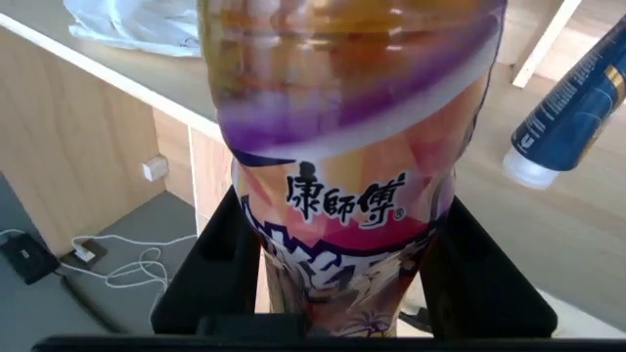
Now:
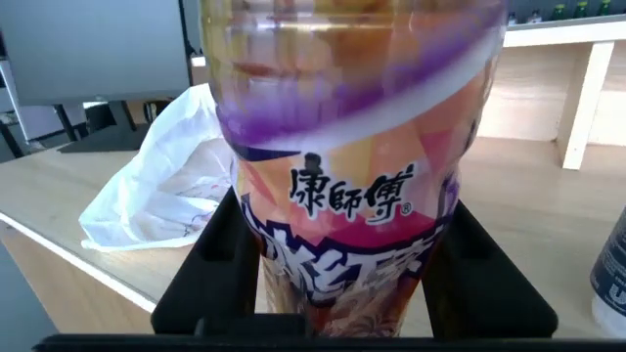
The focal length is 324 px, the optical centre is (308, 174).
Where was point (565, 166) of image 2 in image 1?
[514, 83]
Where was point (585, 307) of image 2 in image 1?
[498, 164]
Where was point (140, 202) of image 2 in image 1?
[129, 9]
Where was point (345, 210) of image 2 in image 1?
moved
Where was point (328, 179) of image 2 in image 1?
moved
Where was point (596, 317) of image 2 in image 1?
[503, 167]
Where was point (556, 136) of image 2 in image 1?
[515, 62]
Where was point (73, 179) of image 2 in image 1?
out of view
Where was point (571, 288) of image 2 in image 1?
[493, 153]
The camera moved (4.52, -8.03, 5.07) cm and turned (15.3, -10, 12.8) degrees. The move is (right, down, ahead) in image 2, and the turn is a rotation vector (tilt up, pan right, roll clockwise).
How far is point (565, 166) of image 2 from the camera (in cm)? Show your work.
Same point in image 1: (514, 83)
Lens distortion: small
Without the rotation = (514, 83) rotated by (-15.3, 10, -12.8) degrees = (569, 113)
Parallax in y = 113 − 166 = -53 px
Pixels from centre = 113 − 174 = -61 px
Depth = (focal length × move down − pixels from centre × move ahead) ÷ parallax = (324 × (-8.03) − (-61) × 5.07) ÷ (-53) = (-2601.72 − (-309.27)) ÷ (-53) = -2292.45 ÷ (-53) = 43.3 cm
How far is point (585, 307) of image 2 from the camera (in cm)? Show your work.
Same point in image 1: (498, 164)
Lens distortion: small
Without the rotation = (498, 164) rotated by (-15.3, 10, -12.8) degrees = (588, 200)
Parallax in y = 200 − 307 = -107 px
Pixels from centre = 200 − 174 = 26 px
Depth = (focal length × move down − pixels from centre × move ahead) ÷ parallax = (324 × (-8.03) − 26 × 5.07) ÷ (-107) = (-2601.72 − 131.82) ÷ (-107) = -2733.54 ÷ (-107) = 25.5 cm
